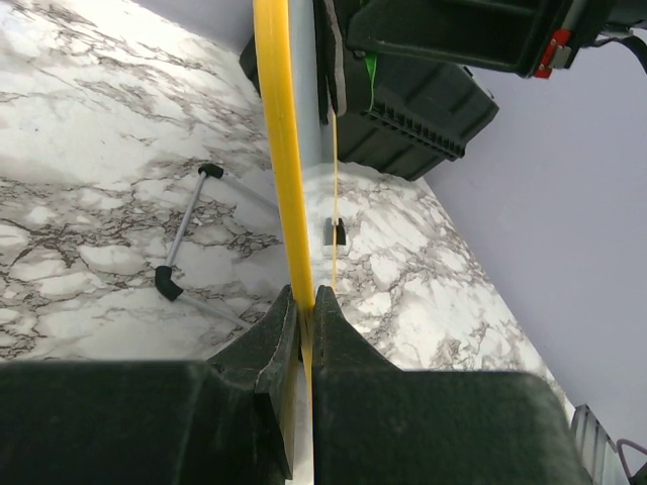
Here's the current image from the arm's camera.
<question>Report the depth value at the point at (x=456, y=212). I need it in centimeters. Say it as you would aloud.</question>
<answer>eighty-six centimetres</answer>
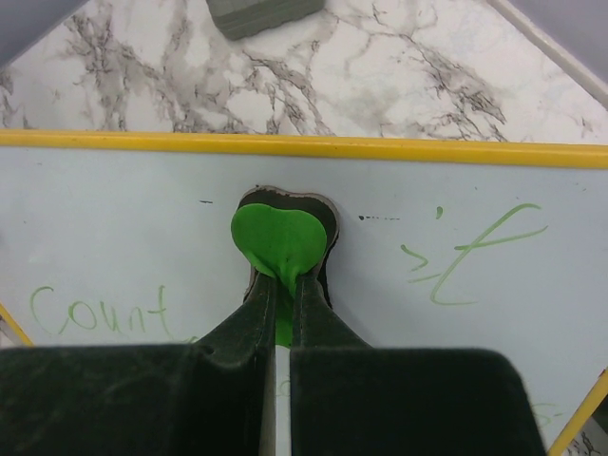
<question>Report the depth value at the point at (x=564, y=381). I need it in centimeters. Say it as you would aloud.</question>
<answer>seventeen centimetres</answer>
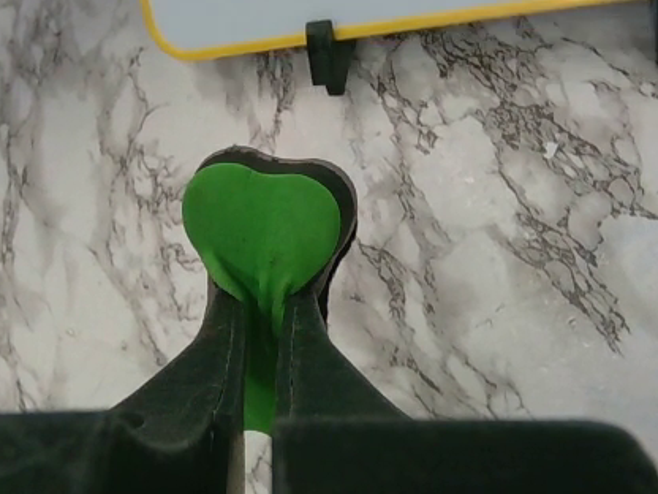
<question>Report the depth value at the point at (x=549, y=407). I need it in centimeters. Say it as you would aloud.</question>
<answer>twenty-six centimetres</answer>
